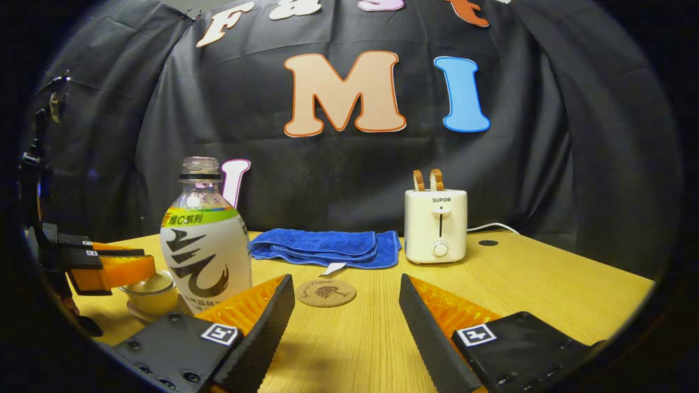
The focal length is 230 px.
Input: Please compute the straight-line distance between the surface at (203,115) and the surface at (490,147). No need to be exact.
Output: Measured in 3D, the distance from the surface at (203,115) to the surface at (490,147) is 1002 millimetres.
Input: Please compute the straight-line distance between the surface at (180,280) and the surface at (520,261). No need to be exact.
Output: Measured in 3D, the distance from the surface at (180,280) to the surface at (520,261) is 513 millimetres.
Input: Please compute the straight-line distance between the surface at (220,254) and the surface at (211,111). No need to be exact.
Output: Measured in 3D, the distance from the surface at (220,254) to the surface at (211,111) is 816 millimetres.
